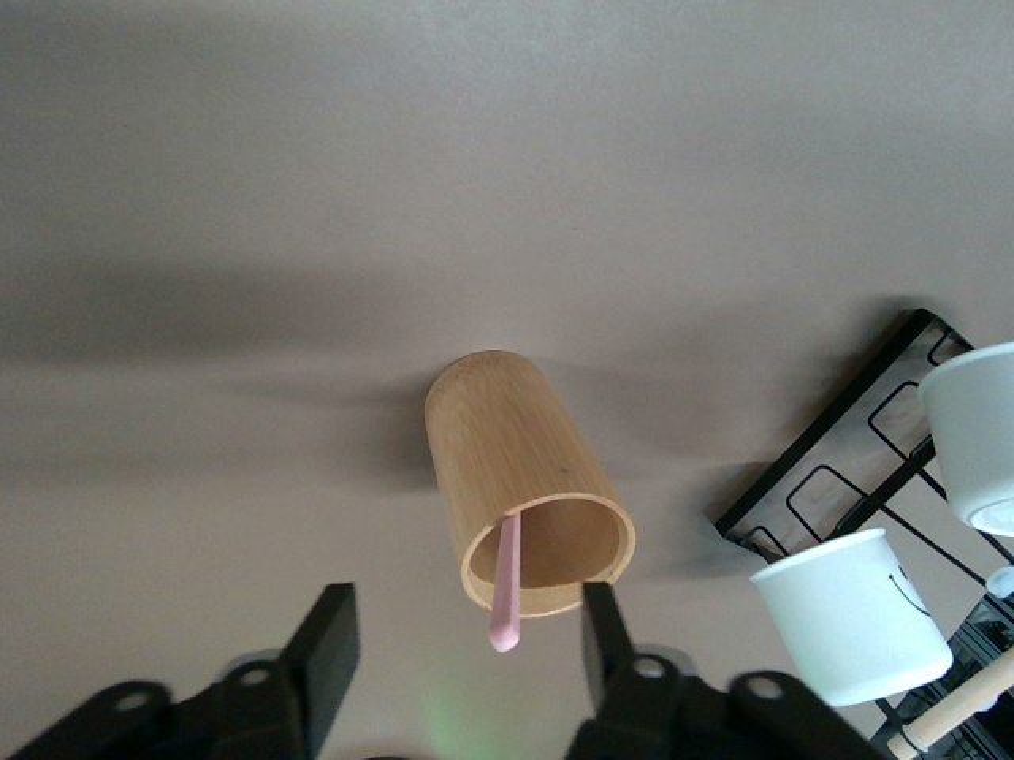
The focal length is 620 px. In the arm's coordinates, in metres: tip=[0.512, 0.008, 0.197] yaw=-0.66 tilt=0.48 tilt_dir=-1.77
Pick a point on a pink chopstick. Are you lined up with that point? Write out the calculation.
Pink chopstick: pixel (507, 585)
Where the gripper would land: (401, 305)
Error right in the image ≈ 0.016 m
Error up in the image ≈ -0.024 m
Image right, in the arm's axes = (cos(yaw), sin(yaw)) = (cos(-0.66), sin(-0.66)) = (0.790, -0.613)
Image up, in the arm's axes = (-sin(yaw), cos(yaw)) = (0.613, 0.790)
Move = error right × image right + error up × image up = 0.016 × (0.790, -0.613) + (-0.024) × (0.613, 0.790) = (-0.002, -0.029) m
Target = tip + move = (0.512, 0.008) + (-0.002, -0.029) = (0.510, -0.021) m
Length of the move = √((-0.002)² + (-0.029)²) = 0.029 m
Lined up (within 0.02 m)? 0.029 ≥ 0.02, so no
